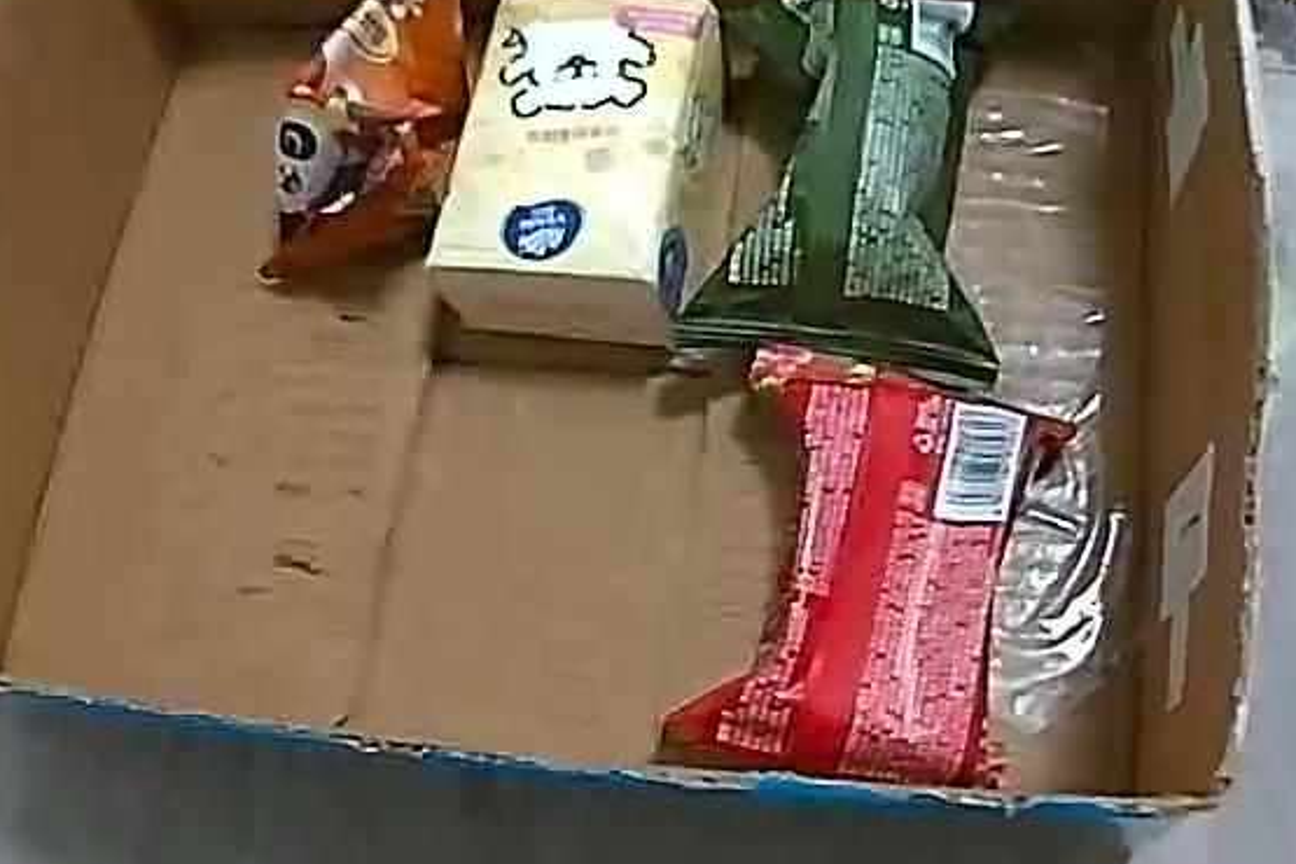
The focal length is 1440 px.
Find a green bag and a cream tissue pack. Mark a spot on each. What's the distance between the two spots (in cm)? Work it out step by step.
Green bag: at (867, 183), depth ~ 34.8 cm
Cream tissue pack: at (575, 157), depth ~ 36.5 cm
Difference across the image ~ 7.5 cm
Depth difference = 36.5 - 34.8 = 1.7 cm
Straight-line distance = sqrt(difference across the image**2 + depth difference**2) = sqrt(7.5**2 + 1.7**2) = 7.7 cm
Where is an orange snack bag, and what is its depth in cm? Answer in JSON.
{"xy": [360, 124], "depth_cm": 36.5}
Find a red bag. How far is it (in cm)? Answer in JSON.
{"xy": [897, 568], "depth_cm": 33.4}
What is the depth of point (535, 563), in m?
0.38
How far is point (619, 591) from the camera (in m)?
0.37
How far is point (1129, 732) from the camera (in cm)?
34.4
